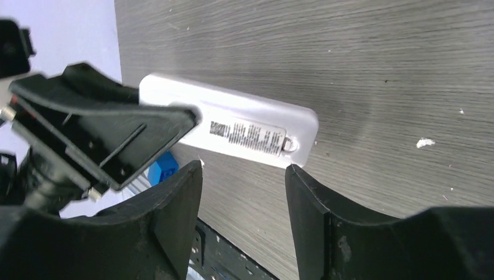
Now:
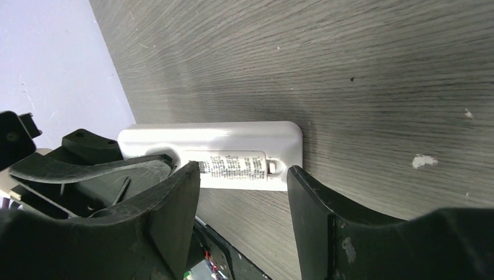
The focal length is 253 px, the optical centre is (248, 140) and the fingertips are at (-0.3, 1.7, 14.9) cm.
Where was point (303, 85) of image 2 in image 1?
[343, 81]
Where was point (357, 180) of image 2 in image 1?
[369, 158]
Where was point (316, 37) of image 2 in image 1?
[365, 48]
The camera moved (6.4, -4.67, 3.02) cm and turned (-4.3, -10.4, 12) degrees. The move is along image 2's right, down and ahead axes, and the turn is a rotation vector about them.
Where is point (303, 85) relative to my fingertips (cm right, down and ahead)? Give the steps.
In image 1: (343, 81)
Lens distortion: small
With the camera's turn undone = (343, 81) rotated by (4.3, 10.4, -12) degrees = (384, 29)
Parallax in x = 384 − 303 = 81 px
Pixels from centre = 384 − 248 = 136 px
Depth = (focal length × move right − pixels from centre × move ahead) / parallax = (253 × 6.4 − 136 × 3.02) / 81 = (1619.2 − 410.72) / 81 = 1208.48 / 81 = 14.9 cm
Right of the camera = (x − centre x) × depth / focal length = (303 − 248) × 14.9 / 253 = 3.2 cm
Down from the camera = (y − centre y) × depth / focal length = (85 − 140) × 14.9 / 253 = -3.2 cm
Offset = (right, down, depth) − fingertips = (3.2, -3.2, 14.9) − (-0.3, 1.7, 14.9) = (3.5, -4.9, 0.0) cm
Would closing now pinch that exact spot? no
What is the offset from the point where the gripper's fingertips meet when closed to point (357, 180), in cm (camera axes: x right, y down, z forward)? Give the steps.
In image 1: (369, 158)
Lens distortion: small
With the camera's turn undone = (369, 158) rotated by (4.3, 10.4, -12) degrees = (431, 106)
Parallax in x = 431 − 357 = 74 px
Pixels from centre = 431 − 248 = 183 px
Depth = (focal length × move right − pixels from centre × move ahead) / parallax = (253 × 6.4 − 183 × 3.02) / 74 = (1619.2 − 552.66) / 74 = 1066.54 / 74 = 14.4 cm
Right of the camera = (x − centre x) × depth / focal length = (357 − 248) × 14.4 / 253 = 6.2 cm
Down from the camera = (y − centre y) × depth / focal length = (180 − 140) × 14.4 / 253 = 2.3 cm
Offset = (right, down, depth) − fingertips = (6.2, 2.3, 14.4) − (-0.3, 1.7, 14.9) = (6.5, 0.6, -0.5) cm
Would closing now pinch that exact spot? no
